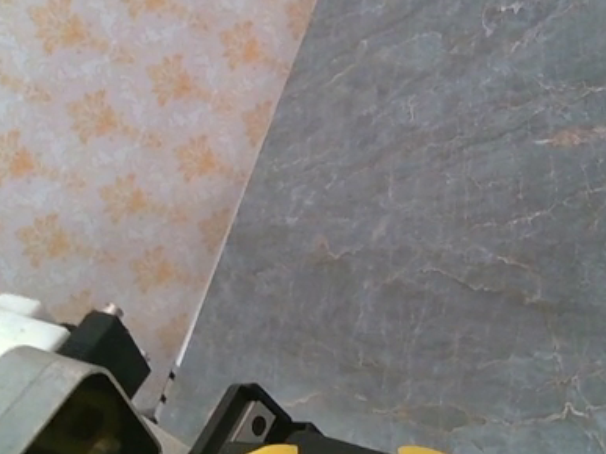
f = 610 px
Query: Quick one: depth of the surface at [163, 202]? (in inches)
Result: 28.9 inches, roughly.
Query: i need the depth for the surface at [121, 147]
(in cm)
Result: I'd say 69.6 centimeters.
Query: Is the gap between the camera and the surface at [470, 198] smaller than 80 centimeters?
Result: Yep
